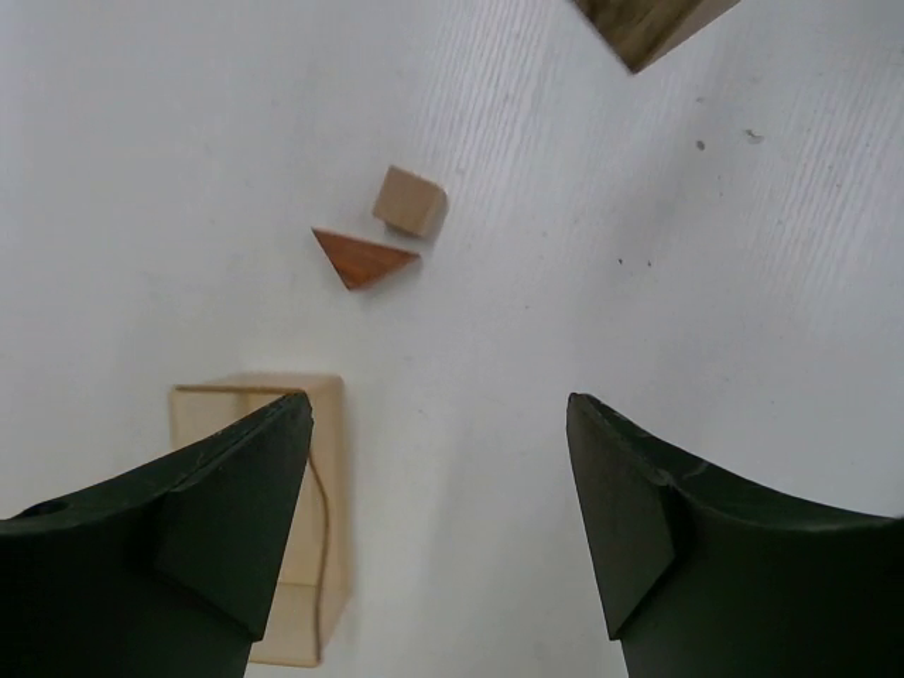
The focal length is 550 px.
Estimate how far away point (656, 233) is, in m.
0.316
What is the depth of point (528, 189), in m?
0.323
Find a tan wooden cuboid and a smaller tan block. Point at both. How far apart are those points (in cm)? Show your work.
Tan wooden cuboid: pixel (297, 603), depth ≈ 34.6 cm
Smaller tan block: pixel (410, 204), depth ≈ 30.4 cm
Gap in the image plane ≈ 25.2 cm
Depth gap = 34.6 − 30.4 = 4.2 cm
Straight-line distance = √(gap in the image plane² + depth gap²) = √(25.2² + 4.2²) = 25.5 cm
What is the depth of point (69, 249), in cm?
36.5
